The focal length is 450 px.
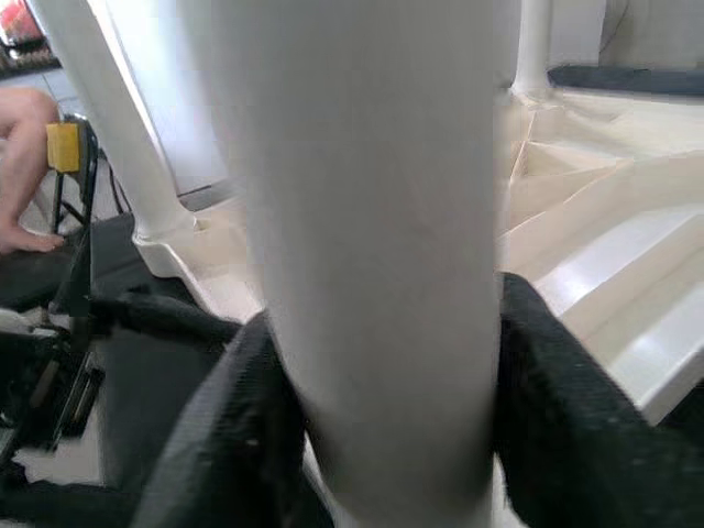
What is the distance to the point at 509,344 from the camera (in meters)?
0.07

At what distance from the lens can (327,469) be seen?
2.83 inches

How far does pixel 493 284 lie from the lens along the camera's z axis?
0.06m

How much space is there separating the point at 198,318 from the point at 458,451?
0.19 metres

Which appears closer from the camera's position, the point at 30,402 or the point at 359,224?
the point at 359,224

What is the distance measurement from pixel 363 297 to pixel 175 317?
0.20 m

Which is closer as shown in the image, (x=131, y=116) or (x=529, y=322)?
(x=529, y=322)

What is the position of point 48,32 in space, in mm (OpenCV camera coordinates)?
(-227, -171, 338)

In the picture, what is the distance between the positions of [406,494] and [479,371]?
0.02 meters

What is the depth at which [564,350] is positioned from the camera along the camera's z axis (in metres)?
0.06

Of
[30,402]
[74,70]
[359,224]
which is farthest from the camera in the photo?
[74,70]

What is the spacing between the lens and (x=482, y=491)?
0.236ft

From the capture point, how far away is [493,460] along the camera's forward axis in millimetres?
74

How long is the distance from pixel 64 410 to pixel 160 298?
2.52 inches

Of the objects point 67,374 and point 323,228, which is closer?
point 323,228

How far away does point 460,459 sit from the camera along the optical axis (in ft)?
0.21

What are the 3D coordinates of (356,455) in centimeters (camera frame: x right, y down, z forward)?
(0.1, 2.9, 6.5)

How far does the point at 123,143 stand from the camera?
0.38 metres

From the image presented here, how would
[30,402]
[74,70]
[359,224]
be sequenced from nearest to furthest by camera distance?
[359,224], [30,402], [74,70]

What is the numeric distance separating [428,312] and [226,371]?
3.1 centimetres

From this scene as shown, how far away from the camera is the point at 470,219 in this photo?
0.175 feet

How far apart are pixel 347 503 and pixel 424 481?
1.4cm

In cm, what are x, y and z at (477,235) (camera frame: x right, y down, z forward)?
(1.5, -0.3, 5.4)
